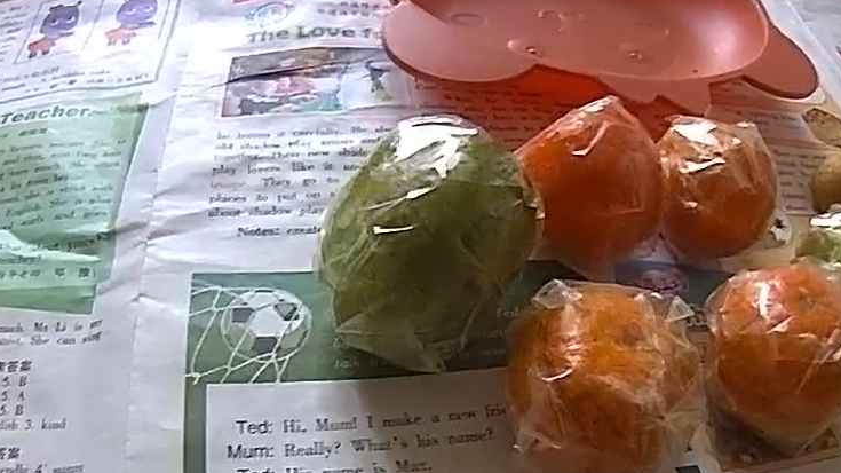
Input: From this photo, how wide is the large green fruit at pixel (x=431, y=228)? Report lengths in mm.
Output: It measures about 41 millimeters.
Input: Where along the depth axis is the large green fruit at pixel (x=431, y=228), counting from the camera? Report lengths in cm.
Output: 13.7 centimeters, roughly.
